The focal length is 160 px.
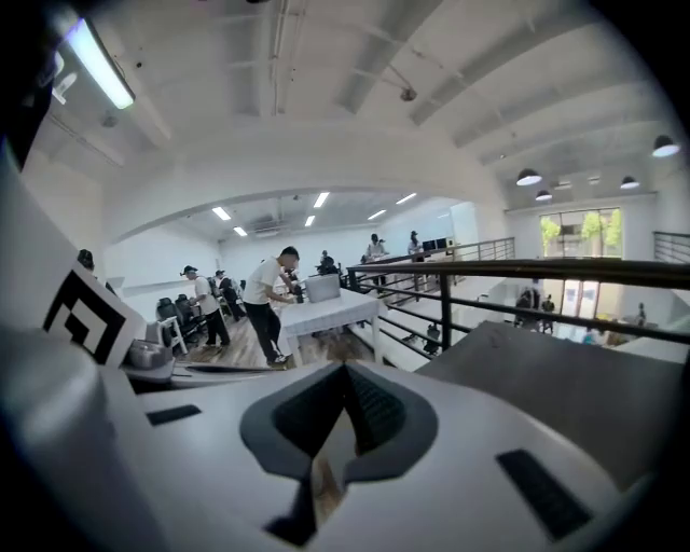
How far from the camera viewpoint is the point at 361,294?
1607 millimetres

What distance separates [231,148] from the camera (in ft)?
5.11

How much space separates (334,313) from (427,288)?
2.90 meters

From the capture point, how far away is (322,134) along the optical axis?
2.02 m

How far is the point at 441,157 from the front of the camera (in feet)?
9.72

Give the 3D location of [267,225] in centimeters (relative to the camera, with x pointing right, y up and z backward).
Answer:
(-276.9, 191.1, -530.4)

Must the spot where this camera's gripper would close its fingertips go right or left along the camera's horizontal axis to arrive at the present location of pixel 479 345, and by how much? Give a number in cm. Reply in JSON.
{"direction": "right", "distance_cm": 49.0}

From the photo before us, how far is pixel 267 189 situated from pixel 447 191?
3.66 meters

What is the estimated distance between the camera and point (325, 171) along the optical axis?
2056mm

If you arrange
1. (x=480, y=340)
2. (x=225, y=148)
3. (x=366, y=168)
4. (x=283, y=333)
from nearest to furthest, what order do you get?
(x=480, y=340)
(x=283, y=333)
(x=225, y=148)
(x=366, y=168)

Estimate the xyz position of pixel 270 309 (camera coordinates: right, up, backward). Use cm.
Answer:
(-94.1, -37.4, -189.6)

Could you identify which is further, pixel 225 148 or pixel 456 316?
pixel 456 316

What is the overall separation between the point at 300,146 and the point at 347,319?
95.36 inches

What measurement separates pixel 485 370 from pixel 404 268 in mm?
941

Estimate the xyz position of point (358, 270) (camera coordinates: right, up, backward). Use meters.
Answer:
(0.154, 0.121, -2.026)

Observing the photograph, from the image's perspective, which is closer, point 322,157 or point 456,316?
point 322,157

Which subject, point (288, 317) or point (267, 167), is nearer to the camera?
point (288, 317)

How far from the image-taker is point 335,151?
2.11m

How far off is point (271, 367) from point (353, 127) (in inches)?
152.35

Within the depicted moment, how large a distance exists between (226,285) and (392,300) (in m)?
4.04

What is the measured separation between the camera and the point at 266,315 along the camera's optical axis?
1.79 m

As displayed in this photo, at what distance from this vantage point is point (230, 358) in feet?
6.72

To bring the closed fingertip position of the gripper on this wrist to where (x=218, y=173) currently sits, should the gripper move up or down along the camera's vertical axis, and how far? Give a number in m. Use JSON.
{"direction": "up", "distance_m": 1.405}

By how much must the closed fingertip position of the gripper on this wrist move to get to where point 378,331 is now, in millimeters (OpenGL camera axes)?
(300, -411, -1301)

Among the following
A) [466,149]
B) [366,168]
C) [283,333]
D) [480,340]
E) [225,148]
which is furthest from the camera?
[466,149]

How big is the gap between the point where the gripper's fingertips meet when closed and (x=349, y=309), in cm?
116.9

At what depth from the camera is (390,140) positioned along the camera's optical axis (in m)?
2.47
